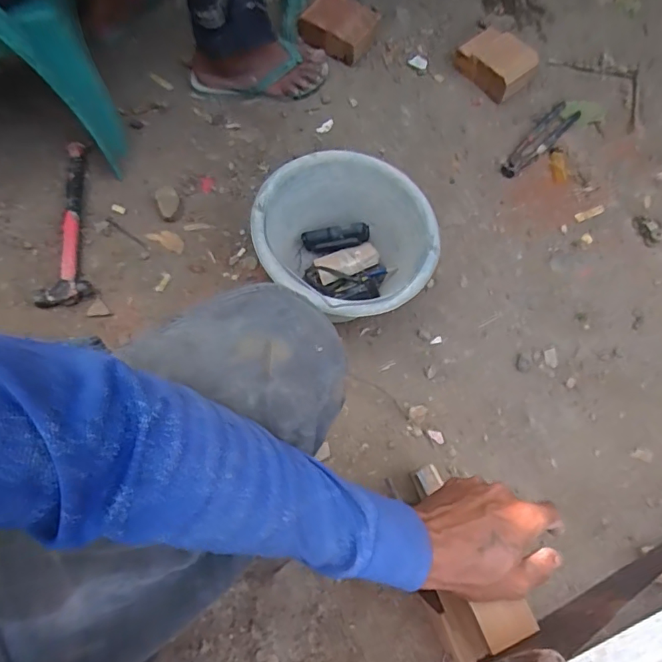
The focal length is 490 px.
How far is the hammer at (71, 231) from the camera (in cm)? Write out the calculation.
Edge pixels: (86, 145), (49, 308)
True size parallel to the image plane: about 28.6 cm
Size in the image = sqrt((86 - 49)^2 + (308 - 145)^2) = 167 px
Depth = focal length * true size / size in the image = 490 * 28.6 / 167 = 83.9 cm
